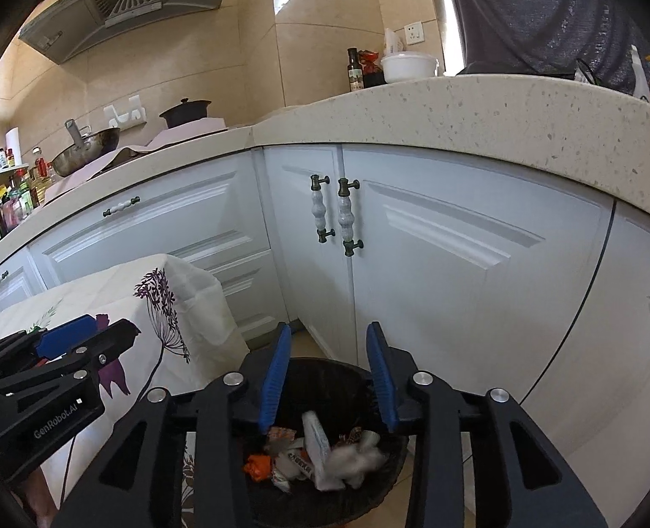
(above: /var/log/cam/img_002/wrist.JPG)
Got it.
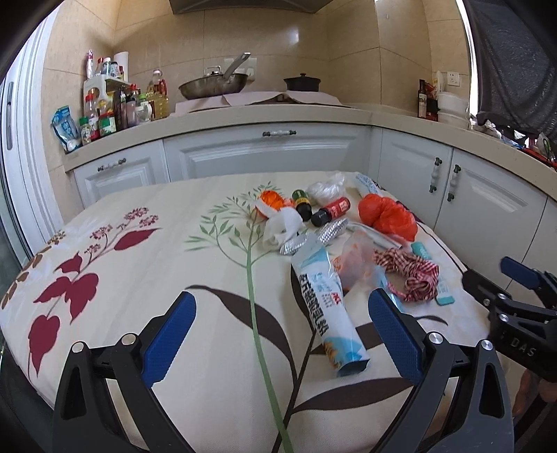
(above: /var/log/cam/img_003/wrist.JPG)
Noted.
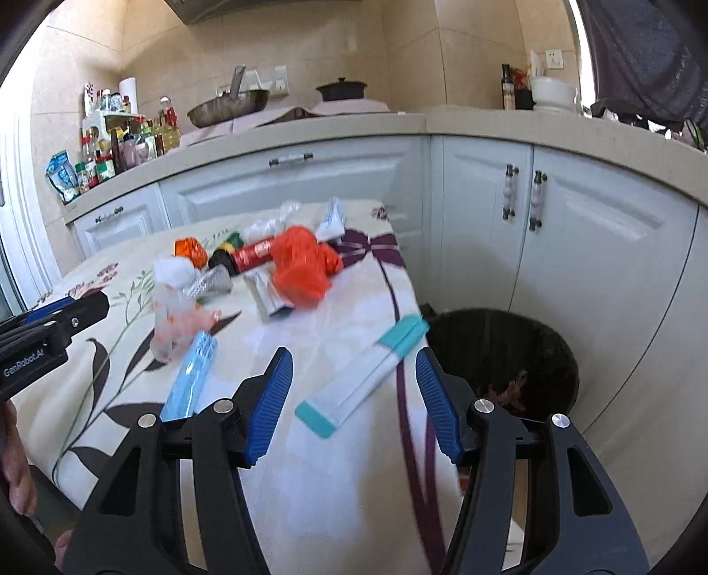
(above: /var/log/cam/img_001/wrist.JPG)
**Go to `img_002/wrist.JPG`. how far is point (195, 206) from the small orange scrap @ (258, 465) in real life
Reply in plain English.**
The actual distance between the small orange scrap @ (258, 465) and point (195, 206) is close to 0.622 m.

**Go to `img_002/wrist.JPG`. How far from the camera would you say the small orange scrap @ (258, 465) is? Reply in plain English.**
The depth at the small orange scrap @ (258, 465) is 0.307 m.

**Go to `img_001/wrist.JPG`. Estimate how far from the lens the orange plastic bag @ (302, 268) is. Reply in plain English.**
The orange plastic bag @ (302, 268) is at a depth of 0.184 m.

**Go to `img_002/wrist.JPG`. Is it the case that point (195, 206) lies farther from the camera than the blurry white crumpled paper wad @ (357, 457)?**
yep

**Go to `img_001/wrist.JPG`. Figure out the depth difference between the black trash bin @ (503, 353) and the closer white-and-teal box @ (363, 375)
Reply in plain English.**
The additional distance from the camera to the black trash bin @ (503, 353), beyond the white-and-teal box @ (363, 375), is 0.300 m.

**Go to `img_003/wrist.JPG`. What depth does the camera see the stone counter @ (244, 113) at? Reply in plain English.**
The estimated depth of the stone counter @ (244, 113) from the camera is 0.594 m.

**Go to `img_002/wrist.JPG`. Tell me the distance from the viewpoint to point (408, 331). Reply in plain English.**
Relative to the camera, point (408, 331) sits at a depth of 0.352 m.

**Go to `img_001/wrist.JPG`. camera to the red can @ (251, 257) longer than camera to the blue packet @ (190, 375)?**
yep

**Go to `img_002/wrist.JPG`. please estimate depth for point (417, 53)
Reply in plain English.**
The range from the camera to point (417, 53) is 0.528 m.

